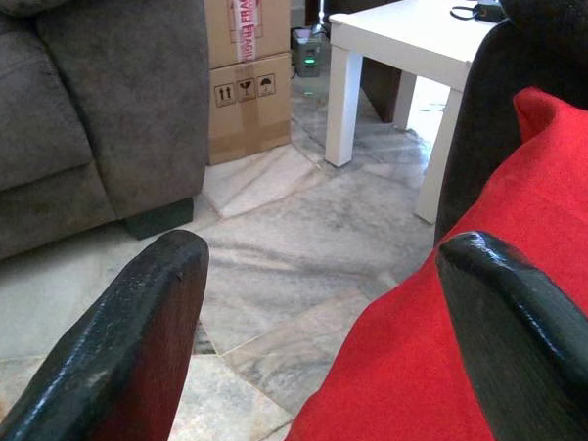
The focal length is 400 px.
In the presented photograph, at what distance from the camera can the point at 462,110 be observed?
0.454m

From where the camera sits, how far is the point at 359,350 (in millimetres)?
335

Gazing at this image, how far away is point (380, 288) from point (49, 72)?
25.21 inches

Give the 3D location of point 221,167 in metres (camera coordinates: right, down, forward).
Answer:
(-0.190, -0.137, 1.030)

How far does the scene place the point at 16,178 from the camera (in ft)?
1.970

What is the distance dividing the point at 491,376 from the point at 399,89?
1.133 meters

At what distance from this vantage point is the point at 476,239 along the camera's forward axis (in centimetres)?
9.4

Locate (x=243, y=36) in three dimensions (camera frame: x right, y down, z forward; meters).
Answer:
(-0.114, -0.410, 0.881)

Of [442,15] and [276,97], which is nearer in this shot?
[442,15]

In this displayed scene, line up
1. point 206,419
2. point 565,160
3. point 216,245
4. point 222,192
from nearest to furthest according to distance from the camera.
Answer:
point 565,160
point 206,419
point 216,245
point 222,192

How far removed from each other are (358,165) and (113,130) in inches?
23.85

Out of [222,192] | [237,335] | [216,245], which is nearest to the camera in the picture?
[237,335]

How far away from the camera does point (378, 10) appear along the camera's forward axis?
34.56 inches

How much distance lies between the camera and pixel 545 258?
0.252 metres

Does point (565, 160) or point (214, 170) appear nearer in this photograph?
point (565, 160)

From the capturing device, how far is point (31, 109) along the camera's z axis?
0.548 meters

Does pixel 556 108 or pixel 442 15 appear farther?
pixel 442 15

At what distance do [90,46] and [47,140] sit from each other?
0.151 meters

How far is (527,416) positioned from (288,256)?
750 millimetres

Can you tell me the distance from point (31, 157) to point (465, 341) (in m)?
0.670

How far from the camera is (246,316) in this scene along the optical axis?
712mm

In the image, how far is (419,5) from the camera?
899mm

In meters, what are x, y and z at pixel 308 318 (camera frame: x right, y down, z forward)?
(0.026, 0.178, 0.710)
